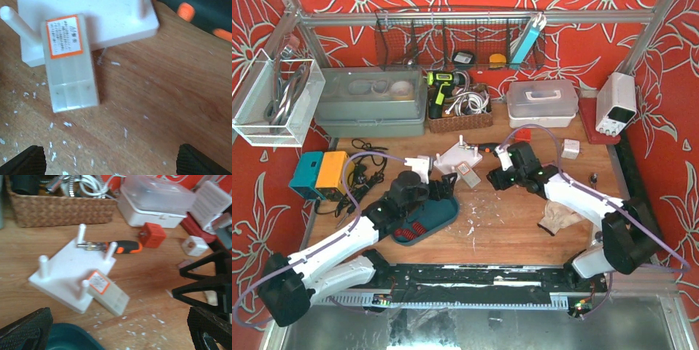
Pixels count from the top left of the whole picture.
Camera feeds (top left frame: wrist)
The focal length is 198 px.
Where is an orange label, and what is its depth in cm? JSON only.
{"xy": [64, 37], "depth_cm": 20.3}
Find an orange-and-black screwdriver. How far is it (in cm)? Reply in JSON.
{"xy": [212, 11], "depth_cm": 19.2}
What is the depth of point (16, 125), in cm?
21.9
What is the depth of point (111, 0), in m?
0.232
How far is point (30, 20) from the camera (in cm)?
23.9
